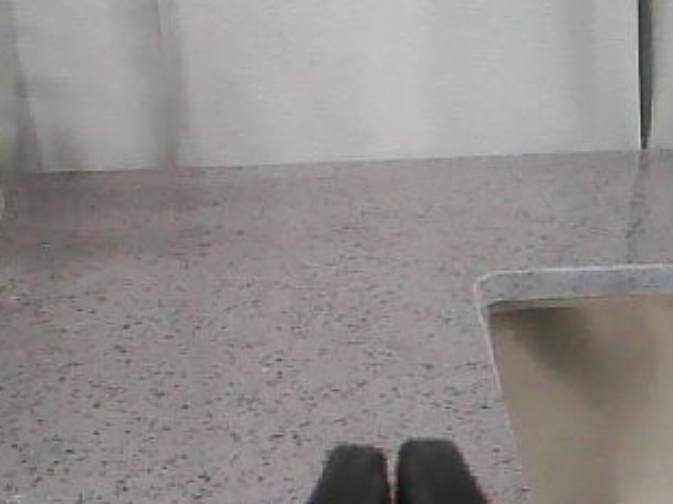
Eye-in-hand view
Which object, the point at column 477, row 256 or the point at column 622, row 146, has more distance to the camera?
the point at column 622, row 146
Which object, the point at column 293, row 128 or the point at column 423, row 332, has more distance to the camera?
the point at column 293, row 128
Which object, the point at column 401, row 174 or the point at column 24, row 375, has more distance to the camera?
the point at column 401, row 174
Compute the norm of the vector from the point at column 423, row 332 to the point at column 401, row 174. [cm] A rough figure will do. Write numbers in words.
twenty centimetres
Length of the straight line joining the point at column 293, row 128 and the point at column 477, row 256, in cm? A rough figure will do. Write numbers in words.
nineteen centimetres
